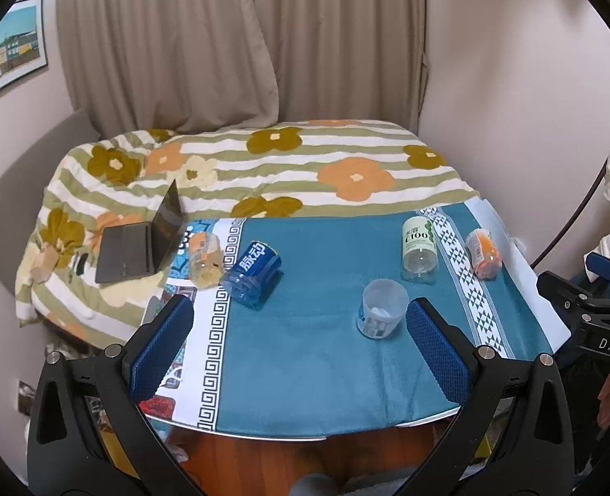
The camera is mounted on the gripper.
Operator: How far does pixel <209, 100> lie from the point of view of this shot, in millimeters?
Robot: around 1194 mm
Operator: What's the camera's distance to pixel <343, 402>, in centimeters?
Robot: around 28.8 cm
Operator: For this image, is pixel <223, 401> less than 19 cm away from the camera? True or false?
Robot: false
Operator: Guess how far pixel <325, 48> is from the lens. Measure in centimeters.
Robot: around 107.8 cm
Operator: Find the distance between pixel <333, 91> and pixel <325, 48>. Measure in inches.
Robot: around 10.9 in
